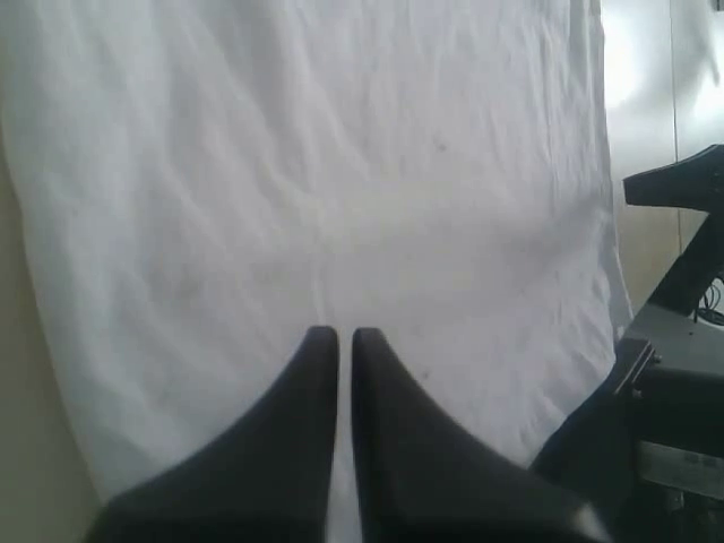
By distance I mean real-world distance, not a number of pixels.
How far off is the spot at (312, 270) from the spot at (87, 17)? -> 106 millimeters.
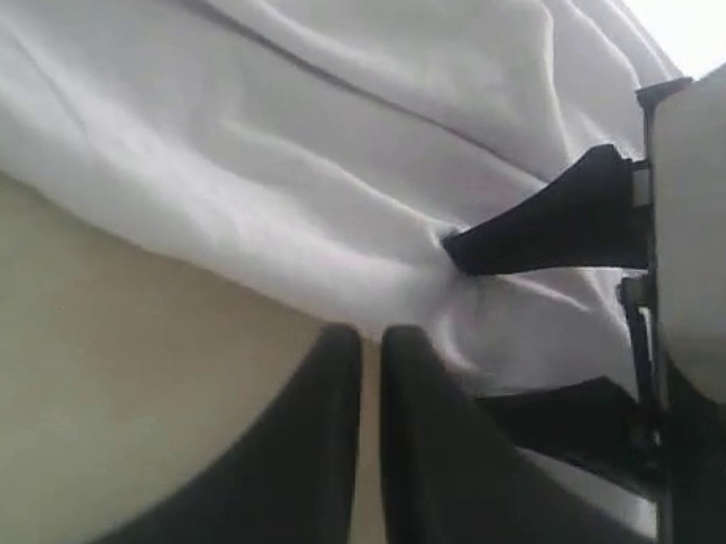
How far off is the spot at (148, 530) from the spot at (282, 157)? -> 190 millimeters.
